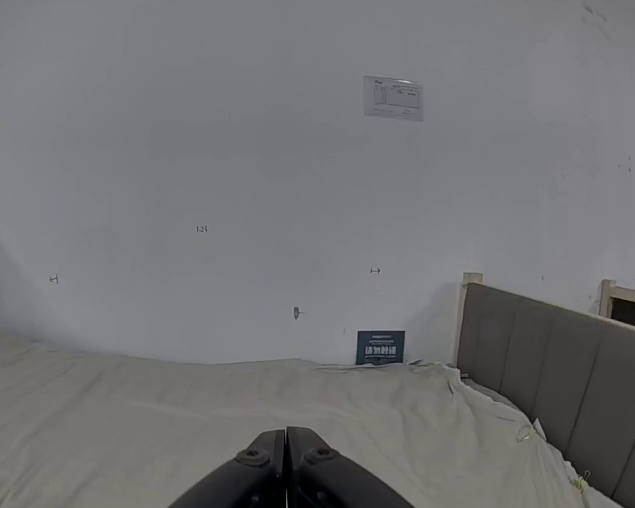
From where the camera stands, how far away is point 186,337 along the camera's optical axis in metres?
1.178

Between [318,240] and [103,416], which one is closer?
[103,416]

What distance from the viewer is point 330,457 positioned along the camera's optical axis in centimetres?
8.0

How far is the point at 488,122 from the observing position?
122.9cm

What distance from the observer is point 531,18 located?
1.222 m

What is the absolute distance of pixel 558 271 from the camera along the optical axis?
1282mm

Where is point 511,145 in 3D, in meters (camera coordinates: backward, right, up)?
(-1.241, 0.780, 0.445)

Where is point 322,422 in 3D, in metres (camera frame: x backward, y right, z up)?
(-0.742, 0.015, -0.387)

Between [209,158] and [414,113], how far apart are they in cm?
75.9

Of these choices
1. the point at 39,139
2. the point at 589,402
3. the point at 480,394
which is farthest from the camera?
the point at 39,139

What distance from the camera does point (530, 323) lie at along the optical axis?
751 mm

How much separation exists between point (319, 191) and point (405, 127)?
0.401 metres

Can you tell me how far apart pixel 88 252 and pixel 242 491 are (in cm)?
137.0

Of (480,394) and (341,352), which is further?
(341,352)

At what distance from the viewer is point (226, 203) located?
1175 millimetres

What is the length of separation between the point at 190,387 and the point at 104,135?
3.217 ft

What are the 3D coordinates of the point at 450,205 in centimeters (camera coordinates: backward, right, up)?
(-123.3, 49.2, 18.2)

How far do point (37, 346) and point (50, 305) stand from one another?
0.592ft

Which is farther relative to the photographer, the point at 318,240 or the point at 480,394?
the point at 318,240

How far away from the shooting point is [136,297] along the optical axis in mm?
1161

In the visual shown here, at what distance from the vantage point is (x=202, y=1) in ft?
3.685

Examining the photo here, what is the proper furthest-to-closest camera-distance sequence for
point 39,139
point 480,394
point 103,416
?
point 39,139 > point 480,394 > point 103,416

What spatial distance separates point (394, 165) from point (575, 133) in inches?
36.54
